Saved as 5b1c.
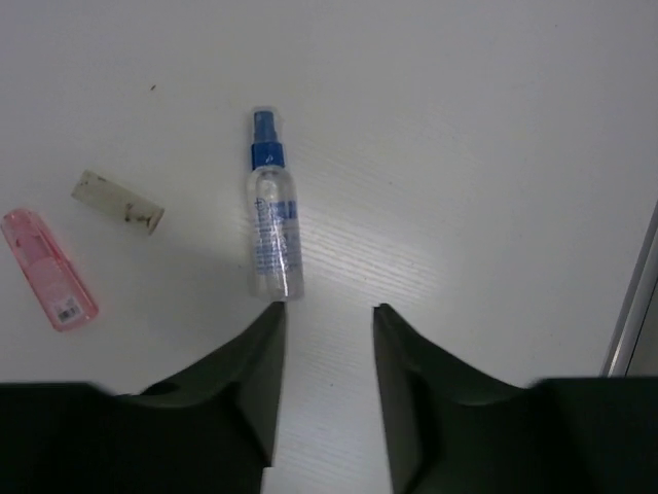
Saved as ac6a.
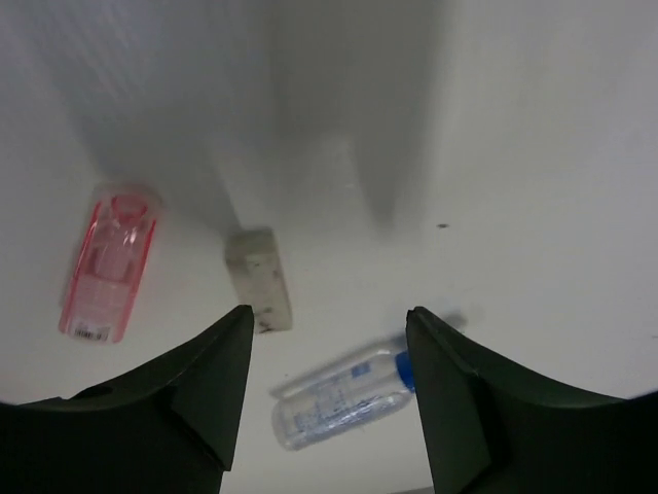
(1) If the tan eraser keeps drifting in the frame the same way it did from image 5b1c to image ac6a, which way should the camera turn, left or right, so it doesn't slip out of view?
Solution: right
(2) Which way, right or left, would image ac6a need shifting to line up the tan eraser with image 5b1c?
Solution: left
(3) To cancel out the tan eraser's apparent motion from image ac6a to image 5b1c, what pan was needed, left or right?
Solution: left
